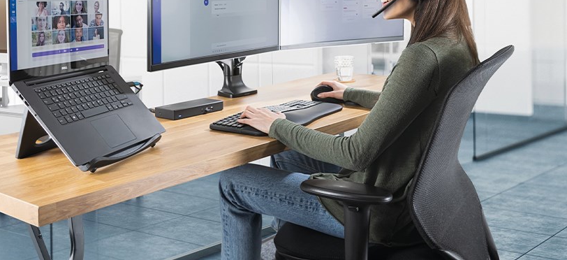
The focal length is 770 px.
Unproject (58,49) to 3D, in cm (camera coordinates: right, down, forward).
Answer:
(-53, -19, 181)

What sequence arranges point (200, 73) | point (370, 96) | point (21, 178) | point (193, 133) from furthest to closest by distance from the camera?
point (200, 73) → point (370, 96) → point (193, 133) → point (21, 178)

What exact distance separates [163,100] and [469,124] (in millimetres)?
2037

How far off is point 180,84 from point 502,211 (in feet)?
6.45

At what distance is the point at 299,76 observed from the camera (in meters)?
4.43

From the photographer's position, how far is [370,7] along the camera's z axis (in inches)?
120

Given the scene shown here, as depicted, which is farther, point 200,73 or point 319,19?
point 200,73

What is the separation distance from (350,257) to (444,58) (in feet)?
1.62

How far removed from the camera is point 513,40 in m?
5.47

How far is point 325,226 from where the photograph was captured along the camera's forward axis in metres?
1.88

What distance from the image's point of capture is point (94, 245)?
2908 mm

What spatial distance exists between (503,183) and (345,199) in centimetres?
317

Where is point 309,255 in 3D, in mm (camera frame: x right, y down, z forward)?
(62, 294, 1818)

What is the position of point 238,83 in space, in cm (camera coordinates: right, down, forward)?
(-16, -17, 274)

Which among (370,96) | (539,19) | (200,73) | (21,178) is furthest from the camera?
(539,19)

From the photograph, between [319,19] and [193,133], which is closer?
[193,133]

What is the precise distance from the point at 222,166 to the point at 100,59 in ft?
1.49

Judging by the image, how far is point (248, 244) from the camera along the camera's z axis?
2106 millimetres

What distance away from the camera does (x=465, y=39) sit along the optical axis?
6.00 feet

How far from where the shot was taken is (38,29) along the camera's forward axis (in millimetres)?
1757

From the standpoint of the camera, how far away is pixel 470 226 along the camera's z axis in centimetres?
181

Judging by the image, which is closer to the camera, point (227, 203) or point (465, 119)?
point (465, 119)

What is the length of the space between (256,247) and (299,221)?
25cm
